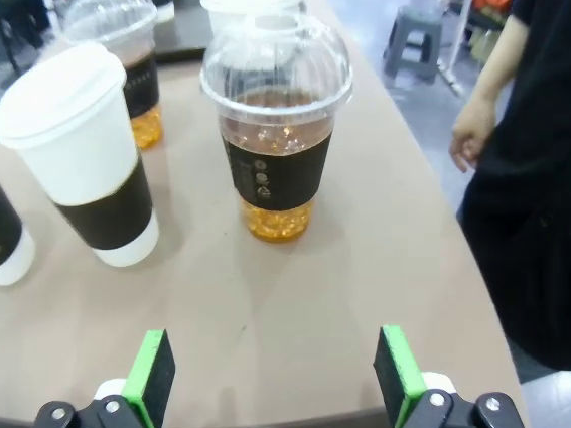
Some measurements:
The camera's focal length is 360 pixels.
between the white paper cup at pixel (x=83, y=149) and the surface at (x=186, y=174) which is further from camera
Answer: The surface at (x=186, y=174).
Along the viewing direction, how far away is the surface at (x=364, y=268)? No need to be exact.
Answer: Approx. 29 centimetres.
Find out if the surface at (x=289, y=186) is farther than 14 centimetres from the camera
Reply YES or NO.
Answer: YES.
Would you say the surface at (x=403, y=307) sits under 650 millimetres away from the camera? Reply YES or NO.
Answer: YES.
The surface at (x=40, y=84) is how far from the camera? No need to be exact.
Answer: Approx. 18 centimetres.
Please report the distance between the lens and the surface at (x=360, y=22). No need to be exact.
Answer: Approx. 267 centimetres.
